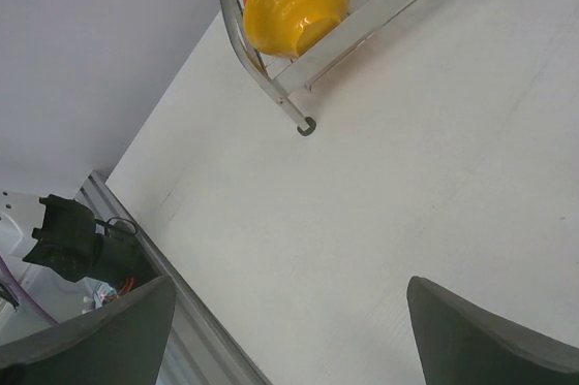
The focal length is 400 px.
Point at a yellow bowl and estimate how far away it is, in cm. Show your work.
Pixel: (286, 21)
Edges: (244, 24), (338, 24)
Apparent size = 338 - 244 = 94 px
Physical size ≈ 9.5 cm
Distance from the camera = focal length * physical size / apparent size = 400 * 9.5 / 94 = 40.4 cm
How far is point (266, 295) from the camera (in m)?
0.437
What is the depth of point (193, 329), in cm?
48.3
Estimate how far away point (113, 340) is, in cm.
10.1
